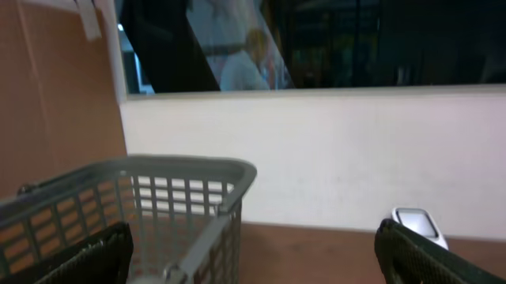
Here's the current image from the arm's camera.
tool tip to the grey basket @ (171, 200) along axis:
12 in.
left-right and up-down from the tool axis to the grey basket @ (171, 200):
6 in left / 9 in down.
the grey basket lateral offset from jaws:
6 in left.
